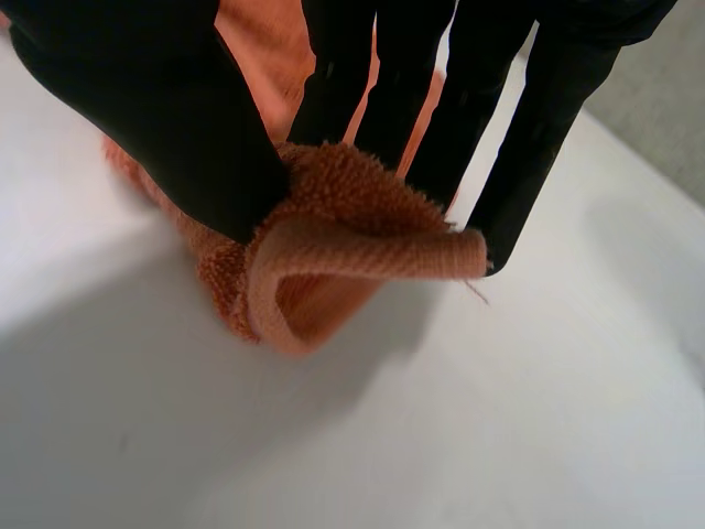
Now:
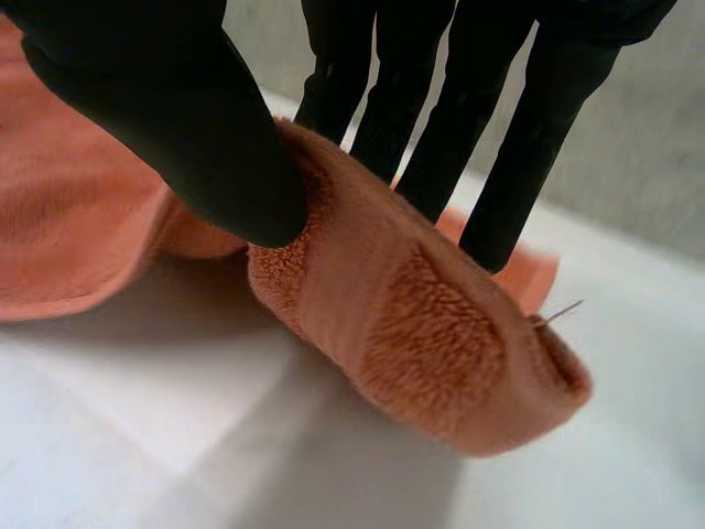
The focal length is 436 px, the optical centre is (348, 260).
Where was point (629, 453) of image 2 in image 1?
[644, 329]
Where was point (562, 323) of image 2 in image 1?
[607, 226]
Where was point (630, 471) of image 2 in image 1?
[642, 339]
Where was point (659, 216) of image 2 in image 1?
out of view
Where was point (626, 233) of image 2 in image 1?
[675, 181]
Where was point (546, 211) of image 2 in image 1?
[609, 137]
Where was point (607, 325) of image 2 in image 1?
[644, 242]
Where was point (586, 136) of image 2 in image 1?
[683, 69]
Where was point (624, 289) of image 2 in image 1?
[663, 222]
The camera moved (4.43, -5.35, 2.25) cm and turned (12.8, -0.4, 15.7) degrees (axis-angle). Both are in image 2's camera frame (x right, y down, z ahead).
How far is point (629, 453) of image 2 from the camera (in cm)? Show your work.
In image 1: (644, 329)
Lens distortion: small
Corrected for the turn = (644, 329) rotated by (-12.8, 0.4, -15.7) degrees = (682, 344)
Parallax in y = 344 − 453 = -109 px
Pixels from centre = 344 − 260 = 84 px
Depth = (focal length × move down − pixels from centre × move ahead) ÷ parallax = (436 × (-5.35) − 84 × 2.25) ÷ (-109) = (-2332.6 − 189) ÷ (-109) = -2521.6 ÷ (-109) = 23.1 cm
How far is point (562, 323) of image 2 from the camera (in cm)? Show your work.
In image 1: (607, 226)
Lens distortion: small
Corrected for the turn = (607, 226) rotated by (-12.8, 0.4, -15.7) degrees = (603, 253)
Parallax in y = 253 − 323 = -70 px
Pixels from centre = 253 − 260 = -7 px
Depth = (focal length × move down − pixels from centre × move ahead) ÷ parallax = (436 × (-5.35) − (-7) × 2.25) ÷ (-70) = (-2332.6 − (-15.75)) ÷ (-70) = -2316.85 ÷ (-70) = 33.1 cm
